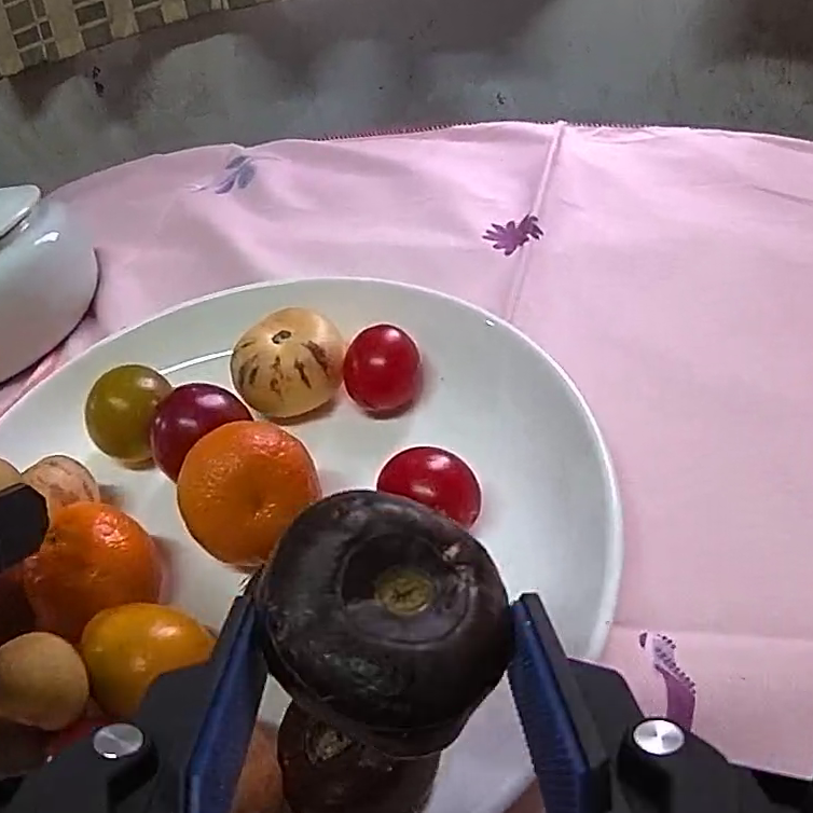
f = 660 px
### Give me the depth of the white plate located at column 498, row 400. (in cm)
Looks like 22.8 centimeters.

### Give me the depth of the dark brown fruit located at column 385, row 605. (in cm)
Looks like 10.8 centimeters.

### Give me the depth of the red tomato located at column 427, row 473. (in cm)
Looks like 19.5 centimeters.

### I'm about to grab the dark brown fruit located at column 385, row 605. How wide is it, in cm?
4.4 centimeters, roughly.

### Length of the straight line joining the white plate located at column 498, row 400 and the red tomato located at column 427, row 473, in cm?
Roughly 4.8 centimeters in a straight line.

